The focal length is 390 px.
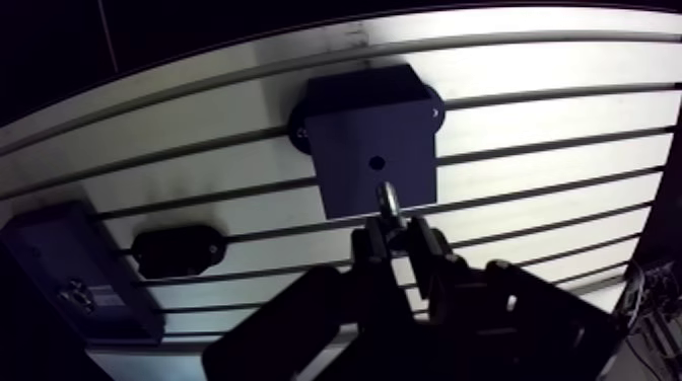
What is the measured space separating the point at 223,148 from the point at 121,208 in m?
0.131

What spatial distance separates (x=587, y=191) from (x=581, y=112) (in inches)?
3.71

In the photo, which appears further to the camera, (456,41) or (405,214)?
(405,214)

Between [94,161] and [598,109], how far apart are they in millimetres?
457

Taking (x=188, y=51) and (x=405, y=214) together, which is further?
(x=405, y=214)

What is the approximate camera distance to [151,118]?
287 millimetres

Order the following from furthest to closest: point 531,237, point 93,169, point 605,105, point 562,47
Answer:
point 531,237, point 93,169, point 605,105, point 562,47

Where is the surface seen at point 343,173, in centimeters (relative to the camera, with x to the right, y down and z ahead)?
(1.0, -1.3, 23.7)

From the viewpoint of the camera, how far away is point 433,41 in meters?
0.261

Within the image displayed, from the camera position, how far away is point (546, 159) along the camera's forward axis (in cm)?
31.3

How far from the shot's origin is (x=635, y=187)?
0.331 metres

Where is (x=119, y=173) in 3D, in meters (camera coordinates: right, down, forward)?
(-0.188, -0.019, 0.317)

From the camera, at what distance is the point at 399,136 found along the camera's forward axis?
0.223 m

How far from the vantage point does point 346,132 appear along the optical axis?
0.221m

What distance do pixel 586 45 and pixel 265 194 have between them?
0.302m

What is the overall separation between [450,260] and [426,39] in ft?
0.598

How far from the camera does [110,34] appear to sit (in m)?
1.053

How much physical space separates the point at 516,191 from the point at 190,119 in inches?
11.47

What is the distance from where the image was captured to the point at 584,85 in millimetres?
268

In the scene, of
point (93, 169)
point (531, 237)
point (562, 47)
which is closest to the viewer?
point (562, 47)

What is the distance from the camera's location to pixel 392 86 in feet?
0.765

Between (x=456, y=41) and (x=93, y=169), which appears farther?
(x=93, y=169)

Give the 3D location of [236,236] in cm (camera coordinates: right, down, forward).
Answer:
(-8.6, 4.1, 36.8)
